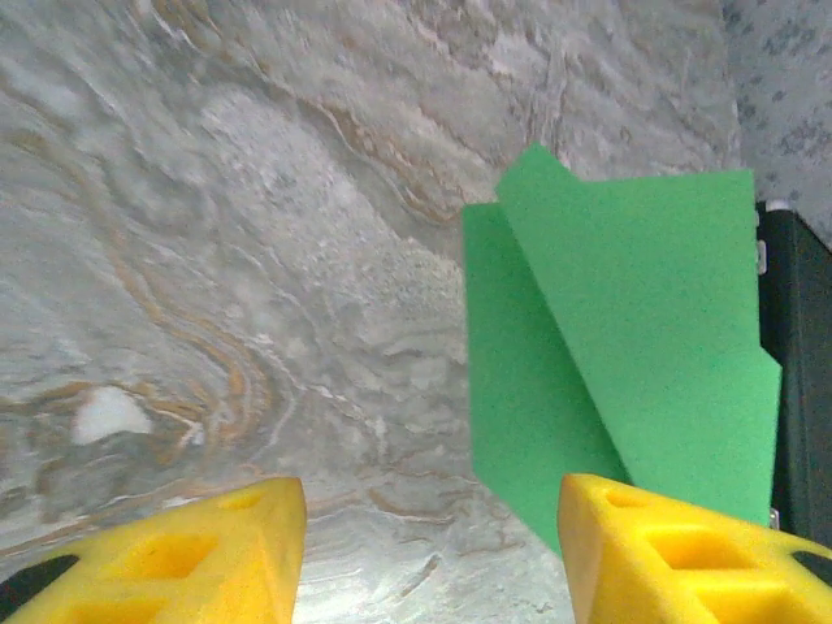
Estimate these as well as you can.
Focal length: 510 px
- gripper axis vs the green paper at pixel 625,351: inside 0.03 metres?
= No
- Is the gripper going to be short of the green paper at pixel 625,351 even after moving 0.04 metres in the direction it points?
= Yes
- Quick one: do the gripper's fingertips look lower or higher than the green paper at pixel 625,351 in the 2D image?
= Lower
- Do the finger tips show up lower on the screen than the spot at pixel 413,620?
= No
